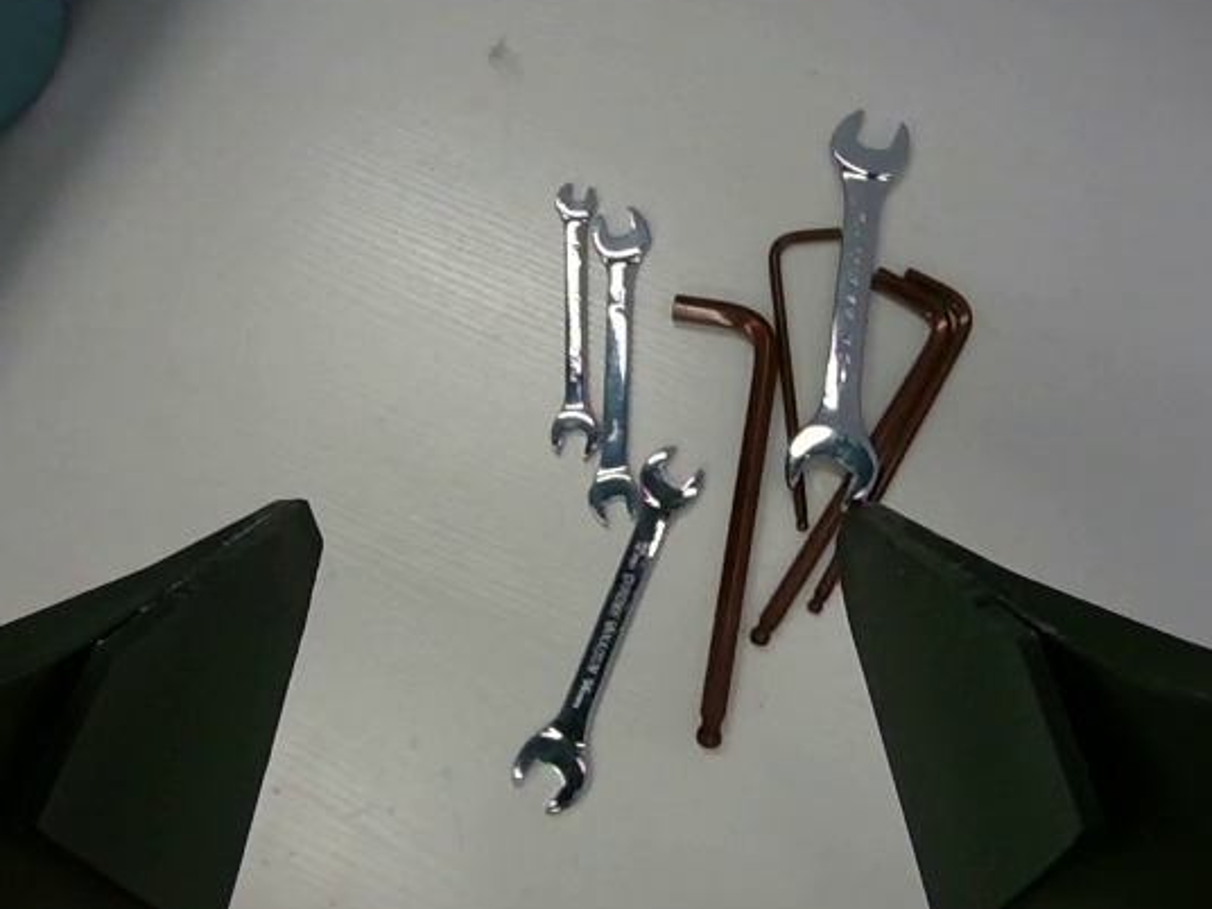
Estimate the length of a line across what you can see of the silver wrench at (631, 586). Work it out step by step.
True size ≈ 12.0 cm
Edges: (552, 767), (674, 488)
Size in the image = sqrt((674 - 552)^2 + (767 - 488)^2) = 305 px
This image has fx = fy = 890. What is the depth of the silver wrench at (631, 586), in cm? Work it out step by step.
Distance = focal length * true size / size in the image = 890 * 12.0 / 305 = 35.0 cm
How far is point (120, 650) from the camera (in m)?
0.087
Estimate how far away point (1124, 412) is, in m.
0.350
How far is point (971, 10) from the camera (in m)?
0.390
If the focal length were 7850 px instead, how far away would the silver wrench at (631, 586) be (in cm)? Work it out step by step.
Distance = focal length * true size / size in the image = 7850 * 12.0 / 305 = 308.9 cm
